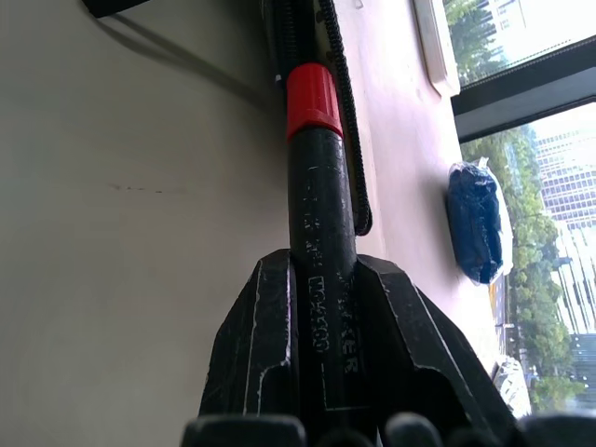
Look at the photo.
the spot at <96, 396> camera range ... 10.1 centimetres
the spot at <77, 27> depth estimate ... 11.9 centimetres
direct distance the spot at <291, 347>–the spot at <77, 27> ... 12.6 centimetres
point-to-point distance the spot at <333, 424>–the spot at <96, 396> ... 7.3 centimetres
the spot at <432, 169> / the spot at <87, 196> distance ... 39.8 centimetres
closer: the spot at <182, 46> or the spot at <87, 196> ... The spot at <87, 196>
the spot at <291, 347> camera distance ... 5.9 centimetres
